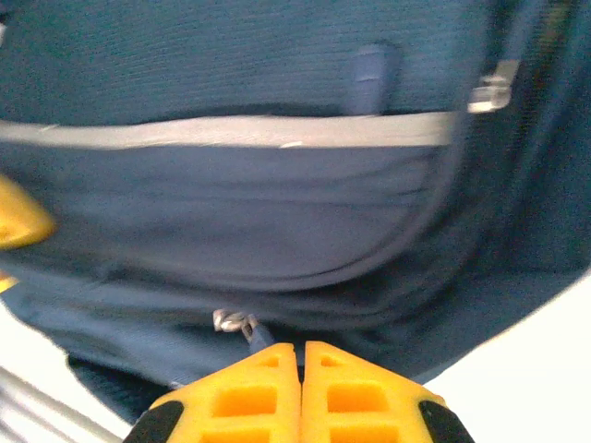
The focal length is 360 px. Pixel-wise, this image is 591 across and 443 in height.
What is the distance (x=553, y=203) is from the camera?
0.357ft

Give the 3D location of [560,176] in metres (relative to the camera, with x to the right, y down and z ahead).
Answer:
(0.079, -0.015, 0.107)

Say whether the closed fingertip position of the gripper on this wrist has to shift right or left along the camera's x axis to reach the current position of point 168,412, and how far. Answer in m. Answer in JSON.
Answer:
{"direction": "left", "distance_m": 0.022}

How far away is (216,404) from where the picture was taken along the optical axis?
66 mm

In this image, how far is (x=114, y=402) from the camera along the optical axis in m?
0.187

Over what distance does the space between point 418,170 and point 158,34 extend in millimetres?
118

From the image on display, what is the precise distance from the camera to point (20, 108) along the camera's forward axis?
0.181 meters

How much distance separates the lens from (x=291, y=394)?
6.6 centimetres

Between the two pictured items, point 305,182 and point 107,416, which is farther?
point 107,416

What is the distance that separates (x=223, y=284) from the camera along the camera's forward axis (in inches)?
4.89

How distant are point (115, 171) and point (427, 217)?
123 millimetres

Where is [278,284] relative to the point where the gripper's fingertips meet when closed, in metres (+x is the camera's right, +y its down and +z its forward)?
(-0.006, -0.016, 0.024)

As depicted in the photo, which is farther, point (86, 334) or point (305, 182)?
point (86, 334)

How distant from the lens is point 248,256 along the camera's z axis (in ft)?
0.400

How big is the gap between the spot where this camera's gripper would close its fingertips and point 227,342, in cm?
4.1

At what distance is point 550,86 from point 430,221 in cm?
5.1

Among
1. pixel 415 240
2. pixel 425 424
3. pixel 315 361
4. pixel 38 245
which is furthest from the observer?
pixel 38 245

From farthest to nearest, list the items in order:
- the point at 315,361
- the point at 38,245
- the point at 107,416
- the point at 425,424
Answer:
the point at 107,416, the point at 38,245, the point at 315,361, the point at 425,424

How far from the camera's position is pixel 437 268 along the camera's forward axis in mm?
114

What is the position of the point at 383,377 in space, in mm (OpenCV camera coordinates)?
(18, 30, 72)

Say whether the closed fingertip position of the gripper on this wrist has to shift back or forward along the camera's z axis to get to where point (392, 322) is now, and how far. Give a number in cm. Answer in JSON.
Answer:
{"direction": "forward", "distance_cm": 2.5}

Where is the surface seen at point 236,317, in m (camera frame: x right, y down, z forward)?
(-0.019, 0.030, 0.119)

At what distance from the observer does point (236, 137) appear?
127 mm

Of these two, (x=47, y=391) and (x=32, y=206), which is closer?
(x=32, y=206)

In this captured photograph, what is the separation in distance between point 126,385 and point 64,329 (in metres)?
0.048

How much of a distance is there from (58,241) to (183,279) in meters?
0.065

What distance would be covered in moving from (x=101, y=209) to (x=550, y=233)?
0.165 m
